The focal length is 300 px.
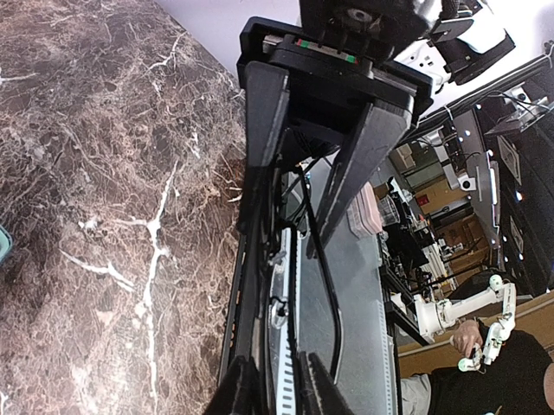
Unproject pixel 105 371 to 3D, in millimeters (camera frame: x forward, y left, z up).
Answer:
(178, 125, -123)

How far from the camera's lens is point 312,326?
1.363ft

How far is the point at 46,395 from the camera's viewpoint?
134mm

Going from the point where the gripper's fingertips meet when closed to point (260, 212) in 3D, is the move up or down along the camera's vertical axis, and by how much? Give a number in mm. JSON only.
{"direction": "up", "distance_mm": 52}

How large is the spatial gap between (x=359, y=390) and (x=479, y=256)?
5.051m

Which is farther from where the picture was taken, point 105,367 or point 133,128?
point 133,128

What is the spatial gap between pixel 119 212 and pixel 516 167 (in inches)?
241.88

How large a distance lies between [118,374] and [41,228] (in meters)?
0.128

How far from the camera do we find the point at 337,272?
55.5 cm

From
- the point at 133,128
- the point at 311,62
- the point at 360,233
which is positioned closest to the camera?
the point at 311,62

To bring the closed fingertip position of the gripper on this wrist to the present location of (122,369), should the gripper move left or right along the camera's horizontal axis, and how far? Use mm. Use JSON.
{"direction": "left", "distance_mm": 118}

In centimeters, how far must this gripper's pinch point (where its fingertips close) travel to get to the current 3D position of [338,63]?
13.2

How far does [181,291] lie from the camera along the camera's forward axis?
272 mm

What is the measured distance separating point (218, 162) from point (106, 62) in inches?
8.14

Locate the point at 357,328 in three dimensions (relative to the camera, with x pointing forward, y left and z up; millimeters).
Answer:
(535, -173, -236)

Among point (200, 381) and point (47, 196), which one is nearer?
point (47, 196)

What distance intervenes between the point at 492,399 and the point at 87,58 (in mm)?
1178

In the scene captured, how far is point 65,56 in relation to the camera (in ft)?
0.826

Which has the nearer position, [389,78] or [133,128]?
[389,78]

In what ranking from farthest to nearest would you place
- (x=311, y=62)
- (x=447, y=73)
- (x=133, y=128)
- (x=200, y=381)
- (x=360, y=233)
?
(x=360, y=233) → (x=447, y=73) → (x=133, y=128) → (x=200, y=381) → (x=311, y=62)

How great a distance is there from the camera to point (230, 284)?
330 millimetres

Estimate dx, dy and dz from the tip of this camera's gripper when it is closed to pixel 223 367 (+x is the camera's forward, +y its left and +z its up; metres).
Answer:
(0.176, 0.049, -0.107)

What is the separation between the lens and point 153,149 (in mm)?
318

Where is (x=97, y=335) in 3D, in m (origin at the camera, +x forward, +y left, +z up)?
(0.188, 0.132, -0.098)

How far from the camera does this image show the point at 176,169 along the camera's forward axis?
0.336m

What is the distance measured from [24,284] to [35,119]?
5.89 inches

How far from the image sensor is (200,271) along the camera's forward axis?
303 mm
